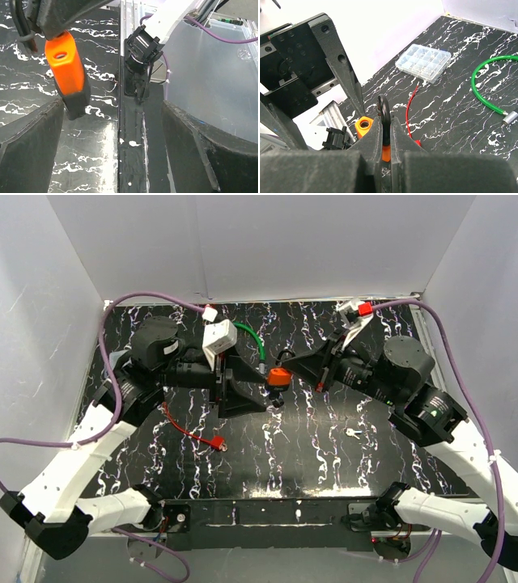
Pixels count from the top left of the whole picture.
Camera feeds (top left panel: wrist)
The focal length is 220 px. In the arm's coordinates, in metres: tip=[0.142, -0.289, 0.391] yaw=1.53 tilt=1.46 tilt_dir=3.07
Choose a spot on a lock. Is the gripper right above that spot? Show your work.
Lock: at (65, 68)
Where the gripper would land: (69, 181)
Gap right in the image: about -0.032 m
Gap up in the image: about 0.010 m
Image right, in the arm's axes = (cos(yaw), sin(yaw)) = (cos(1.53), sin(1.53)) = (0.041, 0.999)
Image up, in the arm's axes = (-sin(yaw), cos(yaw)) = (-0.999, 0.041)
Move = gap right * image right + gap up * image up = -0.032 * (0.041, 0.999) + 0.010 * (-0.999, 0.041) = (-0.011, -0.032) m
New position = tip + move = (0.142, -0.289) + (-0.011, -0.032) = (0.131, -0.321) m
Distance to move = sqrt((-0.011)^2 + (-0.032)^2) = 0.034 m
Lined up (within 0.02 m)? 0.034 >= 0.02, so no
